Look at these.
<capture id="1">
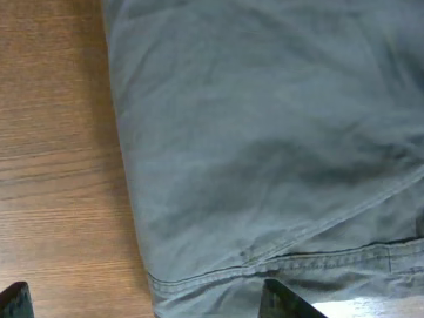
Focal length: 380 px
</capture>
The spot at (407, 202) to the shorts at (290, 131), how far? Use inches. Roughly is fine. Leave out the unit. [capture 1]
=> 4
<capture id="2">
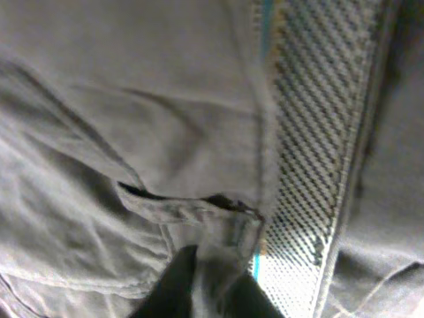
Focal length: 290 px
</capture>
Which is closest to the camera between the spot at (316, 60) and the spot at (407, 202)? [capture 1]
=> spot at (316, 60)
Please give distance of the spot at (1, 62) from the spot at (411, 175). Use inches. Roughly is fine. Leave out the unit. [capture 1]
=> 10
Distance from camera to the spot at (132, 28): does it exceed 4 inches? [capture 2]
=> No
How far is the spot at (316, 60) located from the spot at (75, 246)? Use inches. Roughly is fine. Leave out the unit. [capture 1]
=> 8
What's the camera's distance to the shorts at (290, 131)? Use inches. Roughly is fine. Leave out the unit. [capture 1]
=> 9
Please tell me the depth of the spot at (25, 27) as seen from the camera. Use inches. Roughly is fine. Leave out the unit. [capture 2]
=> 3
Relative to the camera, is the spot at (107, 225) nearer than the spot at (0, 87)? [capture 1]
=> No
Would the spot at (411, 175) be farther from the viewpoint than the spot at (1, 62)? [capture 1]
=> Yes
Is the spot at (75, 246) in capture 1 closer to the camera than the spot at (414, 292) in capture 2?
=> No
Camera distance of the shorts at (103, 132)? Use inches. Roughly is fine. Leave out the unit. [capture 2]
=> 3
